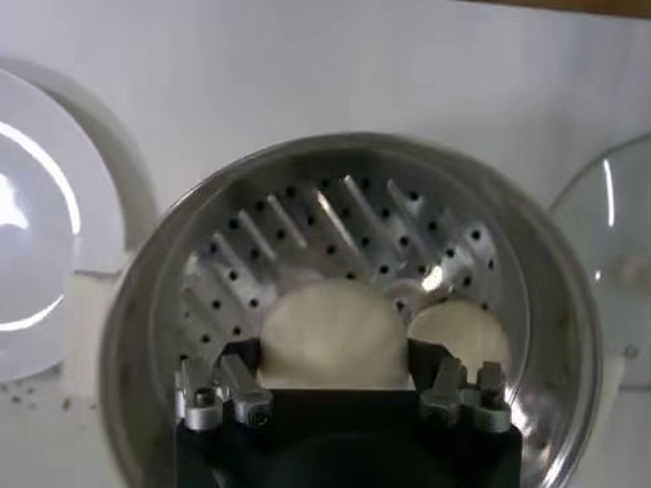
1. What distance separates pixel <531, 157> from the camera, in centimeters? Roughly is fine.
45 cm from the camera.
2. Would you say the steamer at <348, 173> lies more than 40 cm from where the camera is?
No.
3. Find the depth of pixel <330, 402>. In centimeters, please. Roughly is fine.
Depth: 16 cm.
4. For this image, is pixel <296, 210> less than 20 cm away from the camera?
No.
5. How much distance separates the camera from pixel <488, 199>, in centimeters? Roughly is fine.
That's 29 cm.
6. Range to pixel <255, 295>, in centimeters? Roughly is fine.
I'd say 31 cm.
